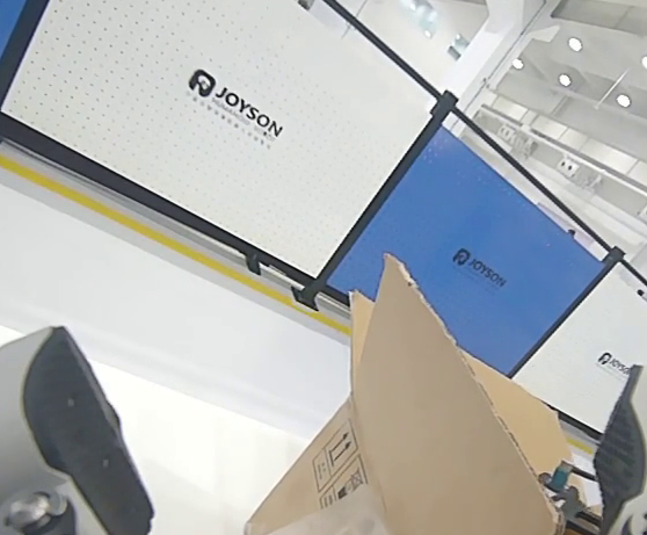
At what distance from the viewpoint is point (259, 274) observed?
2655 millimetres

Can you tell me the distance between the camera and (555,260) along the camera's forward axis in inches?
118.19

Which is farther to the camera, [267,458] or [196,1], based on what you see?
[196,1]

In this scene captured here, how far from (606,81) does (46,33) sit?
384.69 inches

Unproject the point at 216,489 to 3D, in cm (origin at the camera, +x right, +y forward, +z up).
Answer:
(-9.7, 48.2, -19.9)

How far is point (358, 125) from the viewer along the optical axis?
2447 millimetres

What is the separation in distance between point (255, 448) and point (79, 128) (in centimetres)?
199.3

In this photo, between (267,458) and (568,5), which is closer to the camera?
(267,458)

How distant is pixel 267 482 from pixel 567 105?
10672 mm

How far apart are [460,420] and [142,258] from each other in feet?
6.719

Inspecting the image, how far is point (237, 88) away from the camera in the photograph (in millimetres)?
2274

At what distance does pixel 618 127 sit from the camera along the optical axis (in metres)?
9.403

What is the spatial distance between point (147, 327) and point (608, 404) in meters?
3.287

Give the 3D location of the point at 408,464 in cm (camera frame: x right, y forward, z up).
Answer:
(4.6, 28.5, -10.5)

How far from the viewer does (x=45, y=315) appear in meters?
1.545

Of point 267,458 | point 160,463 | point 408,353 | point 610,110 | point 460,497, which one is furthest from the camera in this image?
point 610,110

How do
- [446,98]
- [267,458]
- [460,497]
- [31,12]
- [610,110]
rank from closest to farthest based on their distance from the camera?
[460,497]
[267,458]
[31,12]
[446,98]
[610,110]

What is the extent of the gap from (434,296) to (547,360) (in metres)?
1.008

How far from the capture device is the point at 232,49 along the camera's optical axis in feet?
7.254

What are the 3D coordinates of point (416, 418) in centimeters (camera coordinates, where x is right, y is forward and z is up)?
(5.0, 28.7, -8.0)

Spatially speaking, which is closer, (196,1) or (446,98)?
(196,1)

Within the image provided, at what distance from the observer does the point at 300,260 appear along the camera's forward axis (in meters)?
2.662

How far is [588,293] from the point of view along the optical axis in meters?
3.163
